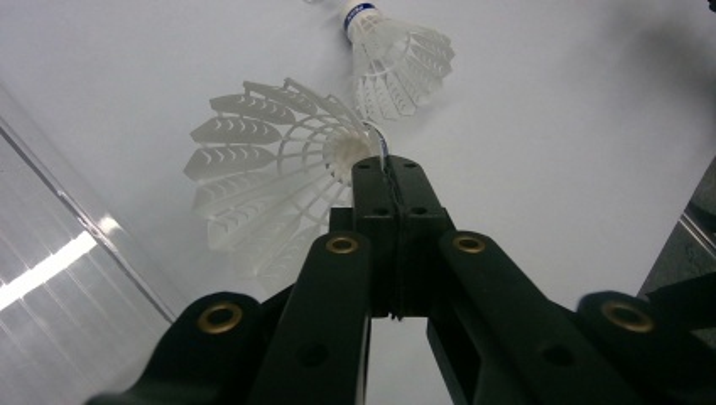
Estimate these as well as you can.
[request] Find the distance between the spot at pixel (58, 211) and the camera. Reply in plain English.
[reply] The distance from the camera to the spot at pixel (58, 211) is 18.1 cm.
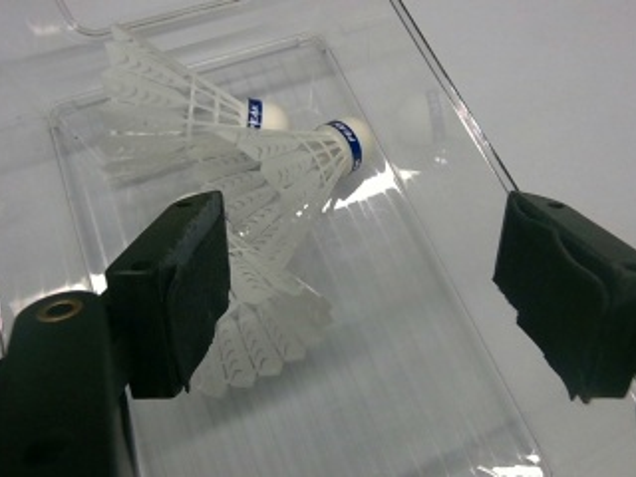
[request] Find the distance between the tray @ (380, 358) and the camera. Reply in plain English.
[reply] The distance from the camera to the tray @ (380, 358) is 19.0 cm.
